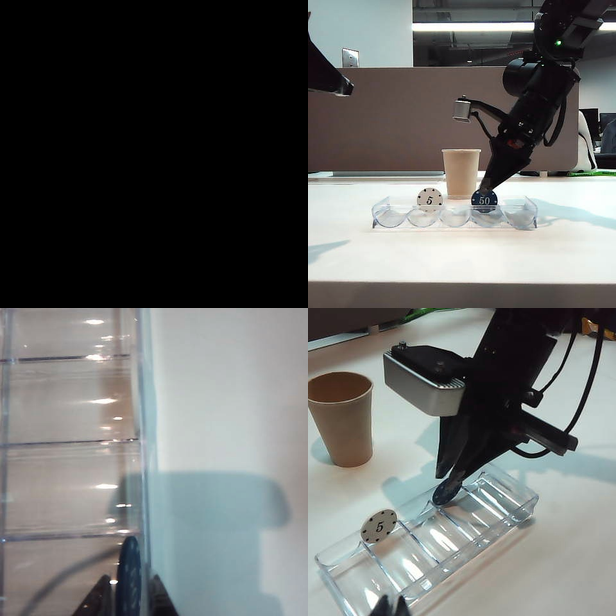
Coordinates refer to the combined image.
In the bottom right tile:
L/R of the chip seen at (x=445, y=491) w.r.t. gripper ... right
